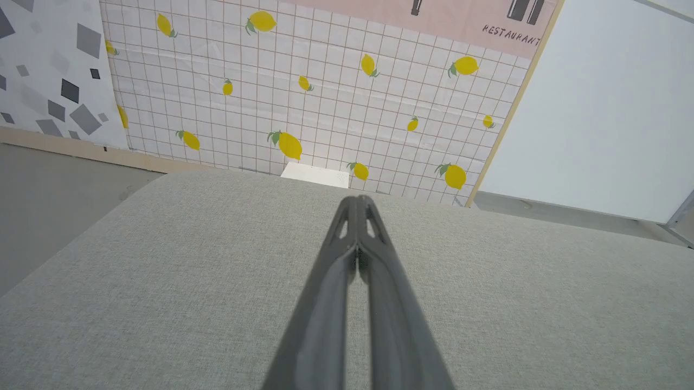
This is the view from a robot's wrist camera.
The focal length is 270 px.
Depth to the surface at x=401, y=181, please. Round it. 0.98 meters.
How far is the surface at x=160, y=152 from where the picture was taken? Round it. 0.95 meters.
Tell me the distance from the viewpoint to the surface at x=192, y=98. Round it. 0.85 meters.
Compute the depth of the surface at x=304, y=235 in camera coordinates. Round it. 0.31 meters.
Is the surface at x=389, y=147 farther from the camera than the surface at x=185, y=269, or is it the other way around? The surface at x=389, y=147.
